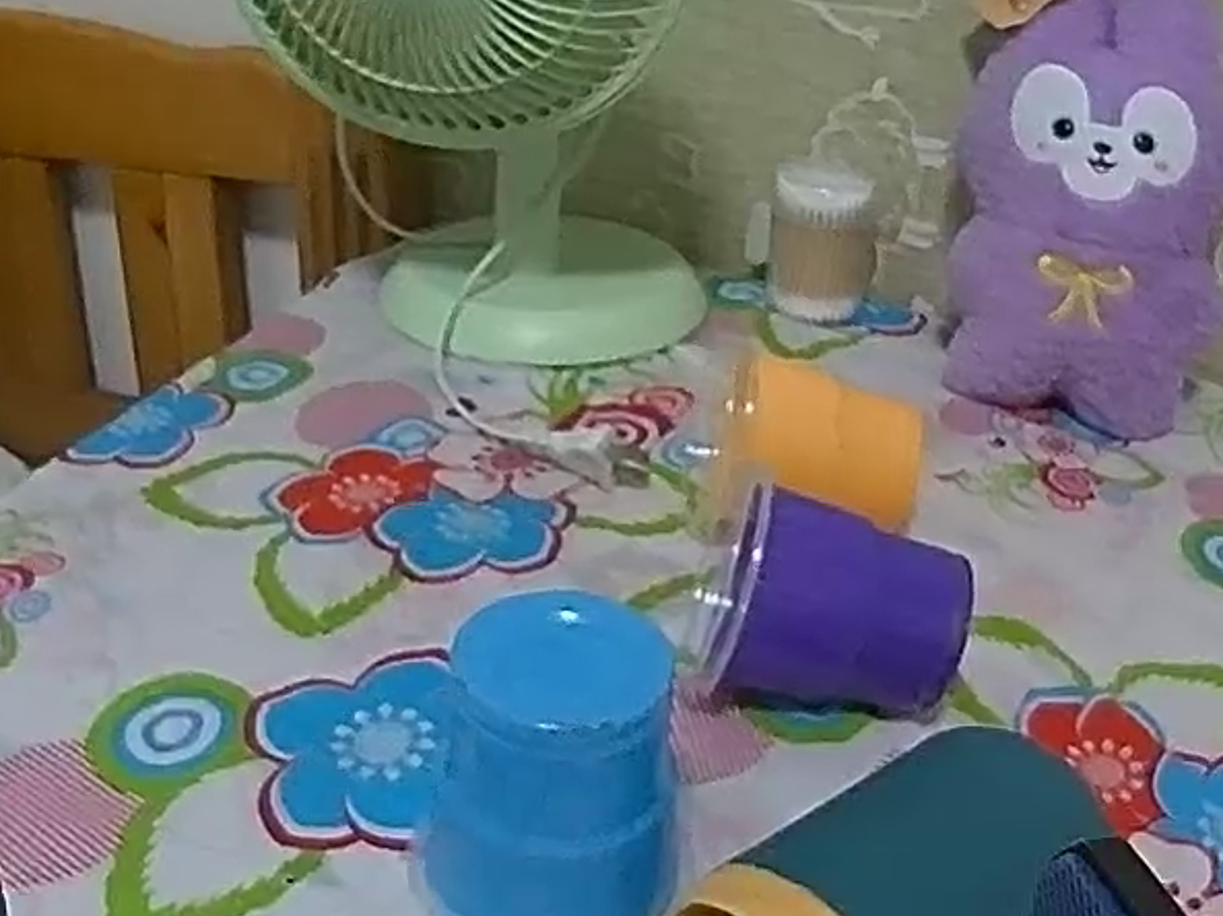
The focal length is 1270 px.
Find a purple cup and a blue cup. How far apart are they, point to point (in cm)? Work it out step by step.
Purple cup: pixel (828, 609), depth ≈ 36.0 cm
Blue cup: pixel (551, 805), depth ≈ 28.5 cm
Offset in the image plane ≈ 9.0 cm
Depth offset = 36.0 − 28.5 = 7.5 cm
Total distance = √(offset in the image plane² + depth offset²) = √(9.0² + 7.5²) = 11.7 cm
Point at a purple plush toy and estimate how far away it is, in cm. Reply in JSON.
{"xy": [1102, 153], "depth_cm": 52.6}
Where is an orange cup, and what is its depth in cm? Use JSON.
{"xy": [792, 423], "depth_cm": 44.6}
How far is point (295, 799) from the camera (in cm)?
36.0
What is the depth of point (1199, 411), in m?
0.587
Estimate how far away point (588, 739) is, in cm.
27.7
